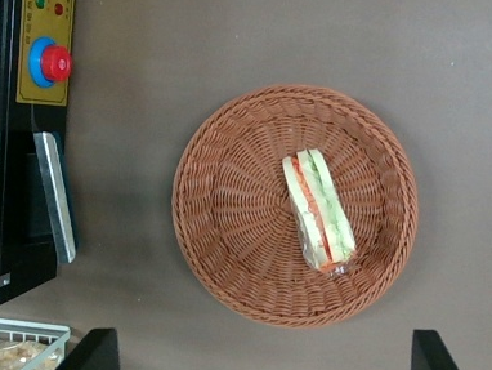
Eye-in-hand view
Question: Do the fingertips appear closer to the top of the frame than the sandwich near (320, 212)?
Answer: no

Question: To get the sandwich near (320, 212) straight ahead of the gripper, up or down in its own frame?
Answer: down

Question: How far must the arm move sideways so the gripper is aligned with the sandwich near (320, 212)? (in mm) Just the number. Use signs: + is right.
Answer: 31

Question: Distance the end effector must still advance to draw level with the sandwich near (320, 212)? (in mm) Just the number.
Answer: 414

